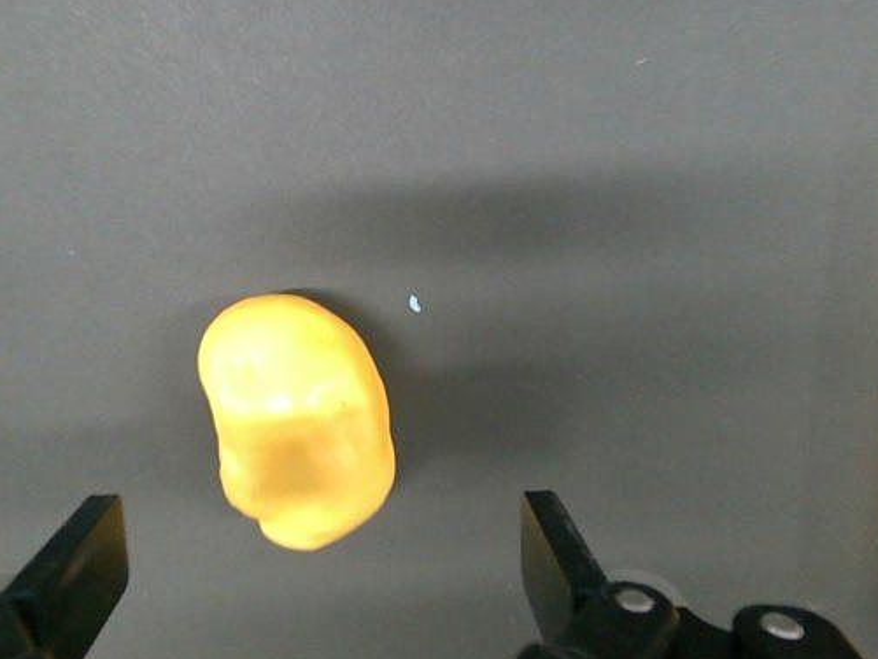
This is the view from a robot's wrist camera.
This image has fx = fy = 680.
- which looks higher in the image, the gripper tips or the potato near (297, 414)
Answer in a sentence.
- In the image, the potato near (297, 414) appears higher than the gripper tips.
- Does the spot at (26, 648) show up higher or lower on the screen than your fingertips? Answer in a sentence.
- The spot at (26, 648) is lower in the picture.
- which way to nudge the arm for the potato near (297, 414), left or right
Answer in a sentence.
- In this image, the potato near (297, 414) sits on the gripper's left.
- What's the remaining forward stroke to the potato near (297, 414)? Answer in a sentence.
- The potato near (297, 414) lies ahead of the gripper tips, along the gripper axis, by 0.057 m.
